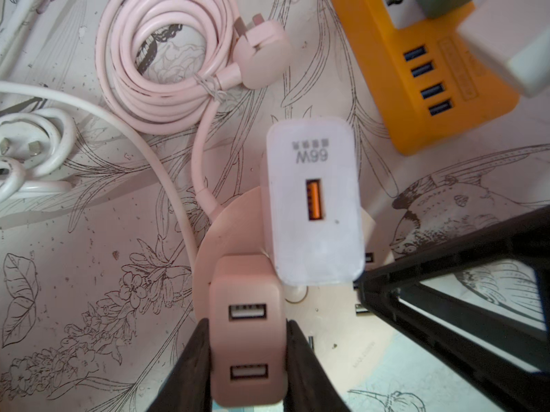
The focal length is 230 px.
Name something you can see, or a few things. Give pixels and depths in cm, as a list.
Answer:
- pink plug (247, 285): 7.8 cm

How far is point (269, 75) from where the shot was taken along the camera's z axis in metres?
0.154

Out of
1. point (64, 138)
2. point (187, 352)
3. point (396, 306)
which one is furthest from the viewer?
point (64, 138)

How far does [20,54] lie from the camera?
0.522 feet

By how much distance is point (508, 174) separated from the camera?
0.159 m

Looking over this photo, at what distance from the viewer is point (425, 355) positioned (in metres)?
0.153

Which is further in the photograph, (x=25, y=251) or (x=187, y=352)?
(x=25, y=251)

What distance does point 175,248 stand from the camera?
6.05 inches

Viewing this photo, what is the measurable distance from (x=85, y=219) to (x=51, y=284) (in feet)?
0.167

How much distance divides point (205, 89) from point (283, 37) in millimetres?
56

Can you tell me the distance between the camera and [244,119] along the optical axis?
15.7cm

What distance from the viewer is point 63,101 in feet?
0.490

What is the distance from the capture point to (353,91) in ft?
0.525

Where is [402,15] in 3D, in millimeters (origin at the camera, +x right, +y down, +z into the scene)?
(69, -98, 133)

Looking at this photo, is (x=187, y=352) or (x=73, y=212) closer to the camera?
(x=187, y=352)

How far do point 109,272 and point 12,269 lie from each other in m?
0.078

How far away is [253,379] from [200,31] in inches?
7.52

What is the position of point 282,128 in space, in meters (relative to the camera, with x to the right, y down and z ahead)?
(0.002, -0.025, 0.079)
